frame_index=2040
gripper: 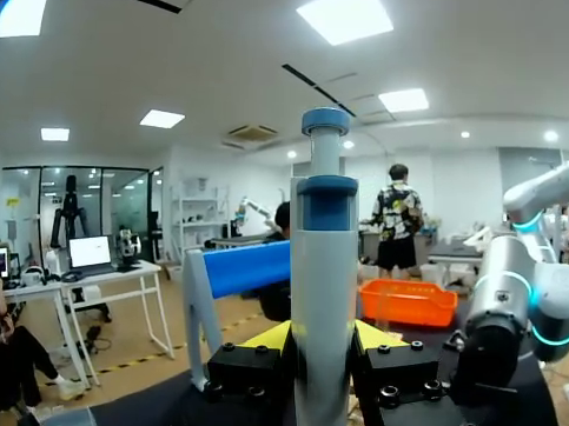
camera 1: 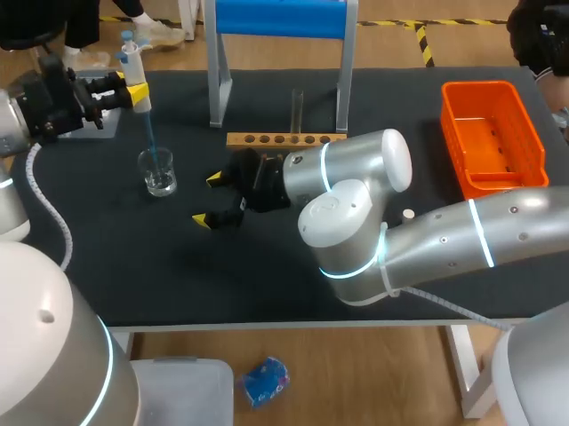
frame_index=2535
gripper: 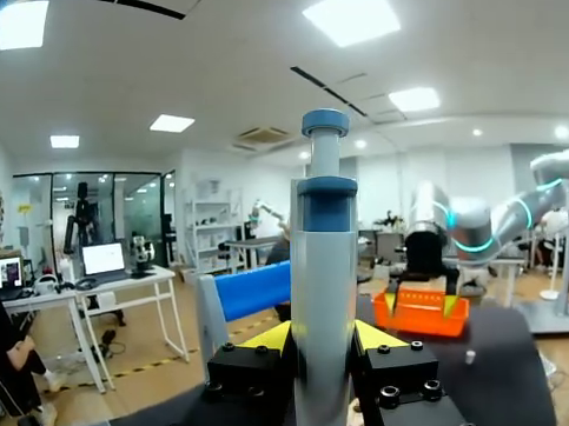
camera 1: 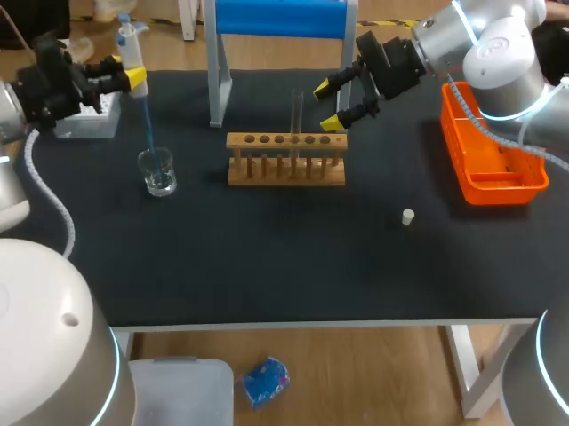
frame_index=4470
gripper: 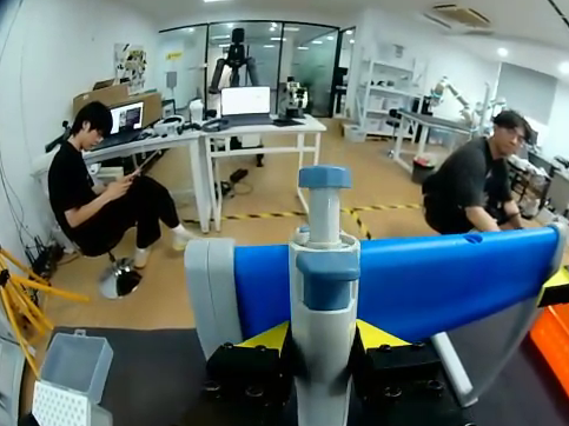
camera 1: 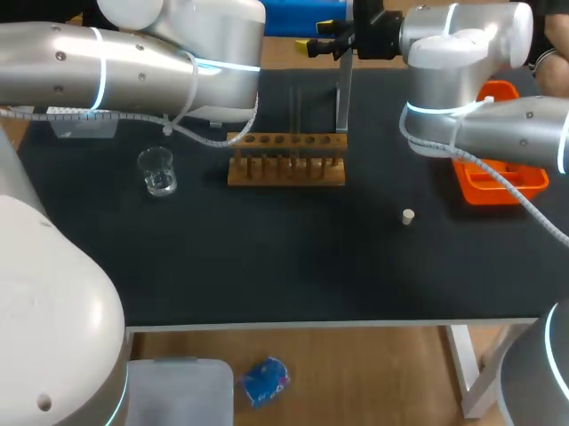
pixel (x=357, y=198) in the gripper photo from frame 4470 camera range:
2.3 m
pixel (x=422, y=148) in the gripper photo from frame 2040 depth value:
4.7 m
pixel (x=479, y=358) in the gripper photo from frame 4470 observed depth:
0.3 m
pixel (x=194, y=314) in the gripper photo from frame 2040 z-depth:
0.3 m
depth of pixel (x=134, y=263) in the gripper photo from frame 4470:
1.5 m
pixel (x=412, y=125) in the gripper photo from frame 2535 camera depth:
3.5 m
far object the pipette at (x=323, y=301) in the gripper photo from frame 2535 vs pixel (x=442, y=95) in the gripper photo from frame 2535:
pixel (x=442, y=95) in the gripper photo from frame 2535
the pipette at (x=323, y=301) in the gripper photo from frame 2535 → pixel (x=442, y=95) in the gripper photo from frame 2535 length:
3.5 m
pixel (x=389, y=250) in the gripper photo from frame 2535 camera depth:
3.9 m
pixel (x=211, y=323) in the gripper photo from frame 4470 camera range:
0.1 m
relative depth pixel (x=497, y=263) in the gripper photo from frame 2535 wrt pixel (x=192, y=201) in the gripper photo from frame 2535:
-3.2 m
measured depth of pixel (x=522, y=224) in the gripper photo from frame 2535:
0.4 m
